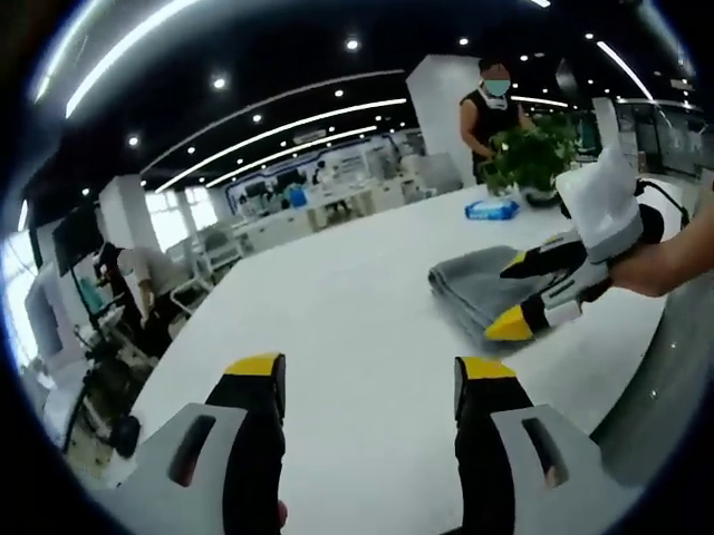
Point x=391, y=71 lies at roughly 3.06 metres from the camera.
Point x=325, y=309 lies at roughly 0.45 metres from the camera.
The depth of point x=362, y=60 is 2.57 metres.
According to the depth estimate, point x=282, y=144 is 4.69 metres from the camera.
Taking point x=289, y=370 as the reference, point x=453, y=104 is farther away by 2.22 metres.
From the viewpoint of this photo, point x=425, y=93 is 2.94 metres away.
